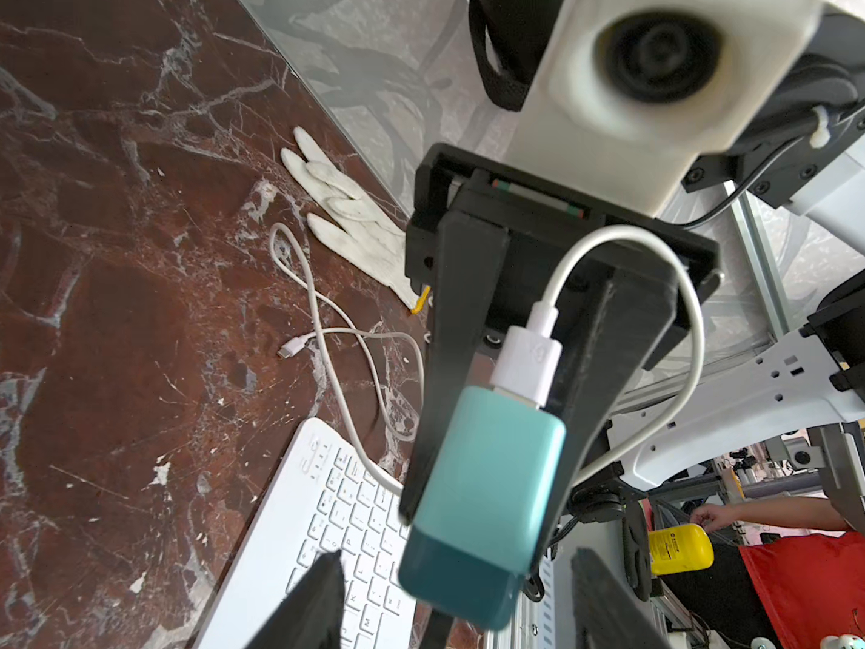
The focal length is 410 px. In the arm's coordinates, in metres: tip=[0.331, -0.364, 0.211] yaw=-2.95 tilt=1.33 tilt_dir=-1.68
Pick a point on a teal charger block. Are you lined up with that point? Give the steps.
Teal charger block: at (479, 521)
Spot straight below the gripper: (459, 570)
Gap right in the picture ≈ -0.010 m, after correcting for the viewing angle (in raw pixels, the point is right of the landing spot)
Gap up in the picture ≈ 0.005 m
Picture right, in the arm's axes = (cos(yaw), sin(yaw)) = (cos(-2.95), sin(-2.95)) = (-0.982, -0.190)
Picture up, in the arm's axes = (-sin(yaw), cos(yaw)) = (0.190, -0.982)
Move = gap right × picture right + gap up × picture up = -0.010 × (-0.982, -0.190) + 0.005 × (0.190, -0.982) = (0.011, -0.003) m
Goal = tip + move = (0.331, -0.364) + (0.011, -0.003) = (0.342, -0.367) m
Length of the move = √(0.011² + (-0.003)²) = 0.011 m
Lined up (within 0.02 m)? 0.011 < 0.02, so yes
